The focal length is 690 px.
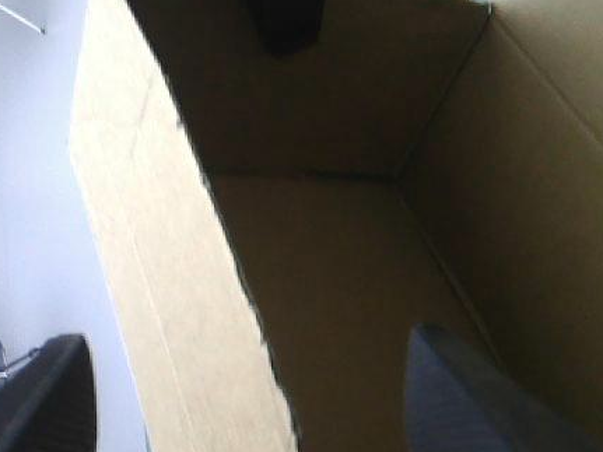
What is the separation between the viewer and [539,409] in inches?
3.64

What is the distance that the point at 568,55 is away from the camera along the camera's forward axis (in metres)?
0.312

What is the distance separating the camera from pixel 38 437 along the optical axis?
0.296 ft

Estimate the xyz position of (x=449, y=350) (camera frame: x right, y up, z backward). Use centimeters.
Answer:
(2.2, -1.9, -10.8)

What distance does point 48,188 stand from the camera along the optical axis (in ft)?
11.991

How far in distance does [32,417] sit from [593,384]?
0.266m

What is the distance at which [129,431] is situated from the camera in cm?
290.6

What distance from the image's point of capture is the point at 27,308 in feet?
12.824

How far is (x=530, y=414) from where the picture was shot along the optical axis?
0.298 feet

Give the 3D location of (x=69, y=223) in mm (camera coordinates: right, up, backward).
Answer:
(-1177, 13, -3431)

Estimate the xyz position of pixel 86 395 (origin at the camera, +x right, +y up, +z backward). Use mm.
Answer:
(-35, -28, -112)

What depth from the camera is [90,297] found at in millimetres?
3232

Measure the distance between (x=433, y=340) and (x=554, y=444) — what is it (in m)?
0.030

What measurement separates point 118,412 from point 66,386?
3.090 m

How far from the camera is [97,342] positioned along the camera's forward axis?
124.91 inches
